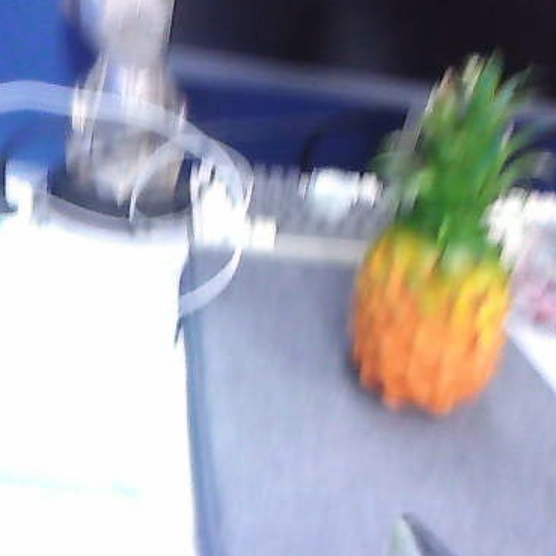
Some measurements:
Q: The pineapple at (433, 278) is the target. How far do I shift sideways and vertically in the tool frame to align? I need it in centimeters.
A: right 15.0 centimeters / down 13.7 centimeters
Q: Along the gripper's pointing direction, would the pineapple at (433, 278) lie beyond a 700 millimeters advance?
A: no
